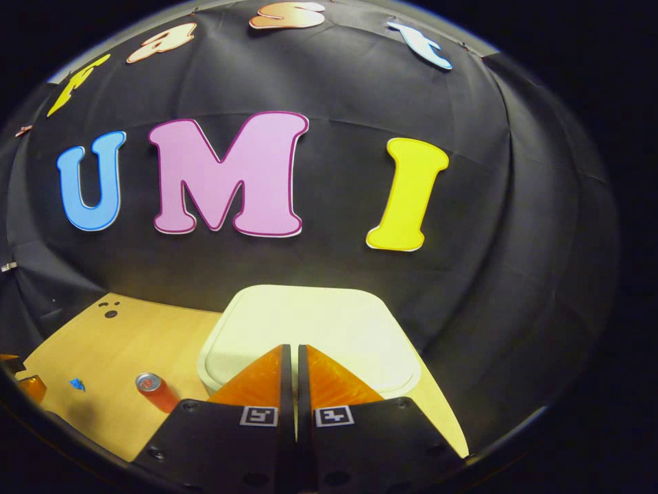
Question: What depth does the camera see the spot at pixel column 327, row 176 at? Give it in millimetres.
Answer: roughly 426 millimetres

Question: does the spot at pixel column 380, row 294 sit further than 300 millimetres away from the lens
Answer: yes

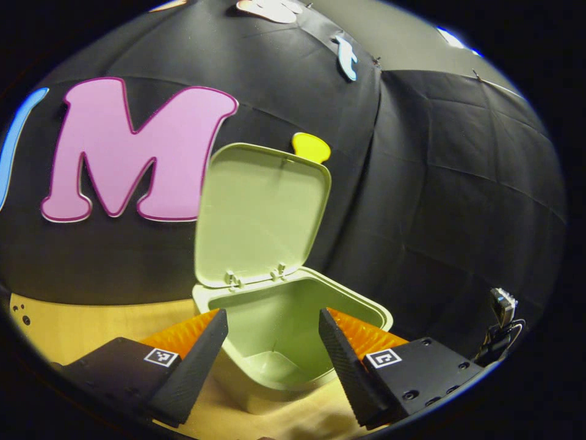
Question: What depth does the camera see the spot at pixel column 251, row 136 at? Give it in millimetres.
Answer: roughly 339 millimetres

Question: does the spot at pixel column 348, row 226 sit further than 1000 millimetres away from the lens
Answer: no

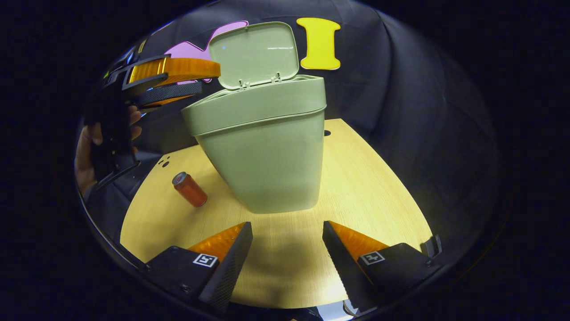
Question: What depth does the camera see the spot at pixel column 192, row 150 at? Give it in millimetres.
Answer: roughly 654 millimetres

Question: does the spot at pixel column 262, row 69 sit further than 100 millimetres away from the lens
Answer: yes

